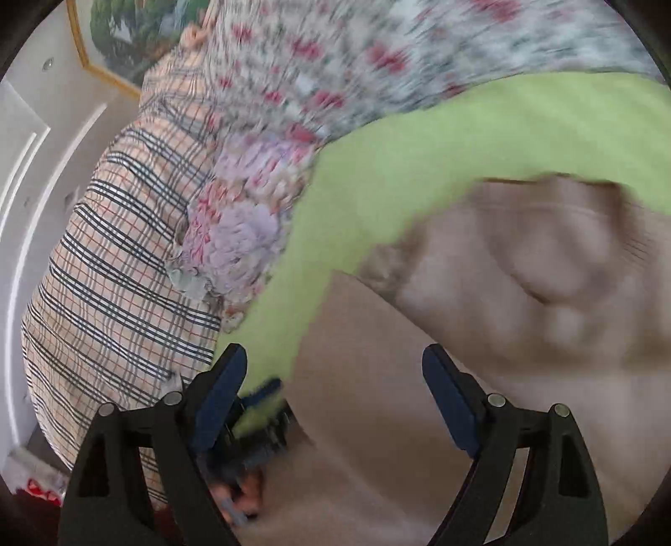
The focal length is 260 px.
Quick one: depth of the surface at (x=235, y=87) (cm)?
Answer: I'd estimate 37.3 centimeters.
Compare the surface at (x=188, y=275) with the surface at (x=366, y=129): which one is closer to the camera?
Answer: The surface at (x=366, y=129), I think.
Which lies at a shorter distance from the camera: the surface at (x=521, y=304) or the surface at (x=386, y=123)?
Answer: Looks like the surface at (x=521, y=304).
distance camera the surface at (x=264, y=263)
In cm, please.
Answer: Estimated at 52.0 centimeters.
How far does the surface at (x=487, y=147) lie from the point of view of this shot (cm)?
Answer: The camera is 19.1 centimeters from the surface at (x=487, y=147).
